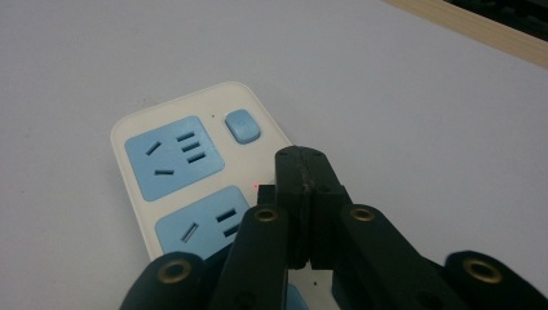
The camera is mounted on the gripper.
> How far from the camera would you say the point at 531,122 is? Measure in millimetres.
185 millimetres
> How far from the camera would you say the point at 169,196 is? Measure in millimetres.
110 millimetres
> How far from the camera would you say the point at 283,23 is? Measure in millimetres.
232 millimetres
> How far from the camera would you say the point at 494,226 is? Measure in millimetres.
142 millimetres
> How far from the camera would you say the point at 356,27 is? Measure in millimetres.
235 millimetres
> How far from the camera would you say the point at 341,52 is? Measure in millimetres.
215 millimetres
